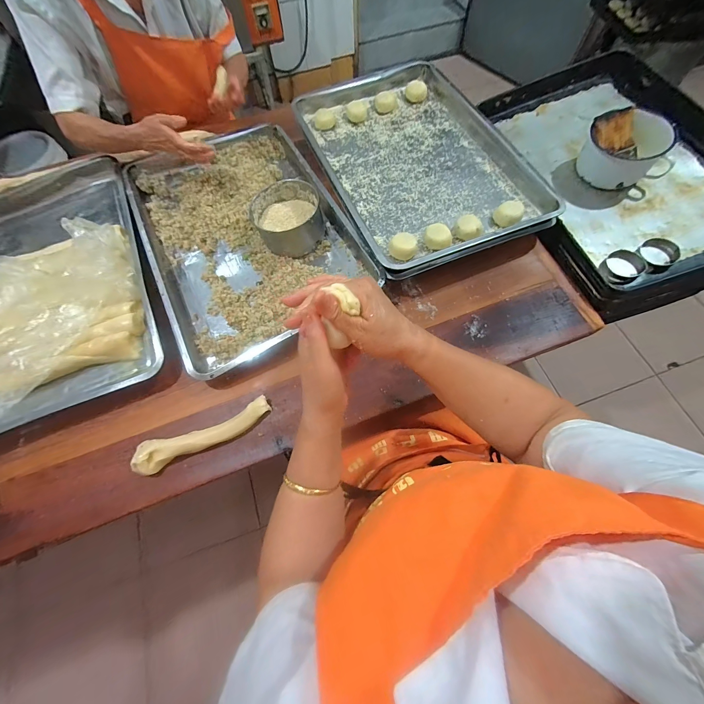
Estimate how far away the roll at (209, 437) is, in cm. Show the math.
Edge pixels: (130, 467), (270, 404)
True size across the view ≈ 25.6 cm
Apparent size = √((270 - 130)² + (467 - 404)²) = 154 px
Focal length ≈ 300 px
Depth = focal length · true size / apparent size = 300 · 25.6 / 154 = 49.9 cm
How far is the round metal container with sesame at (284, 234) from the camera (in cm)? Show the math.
Edge pixels: (288, 178), (288, 257)
True size across the view ≈ 16.6 cm
Apparent size = 257 - 178 = 79 px
Depth = focal length · true size / apparent size = 300 · 16.6 / 79 = 63.0 cm
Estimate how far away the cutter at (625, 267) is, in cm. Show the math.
Edge pixels: (608, 281), (637, 253)
True size across the view ≈ 8.1 cm
Apparent size = √((637 - 608)² + (281 - 253)²) = 40 px
Depth = focal length · true size / apparent size = 300 · 8.1 / 40 = 60.8 cm
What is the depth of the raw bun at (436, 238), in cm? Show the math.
Edge pixels: (423, 237), (452, 237)
True size across the view ≈ 5.8 cm
Apparent size = 452 - 423 = 29 px
Depth = focal length · true size / apparent size = 300 · 5.8 / 29 = 60.0 cm
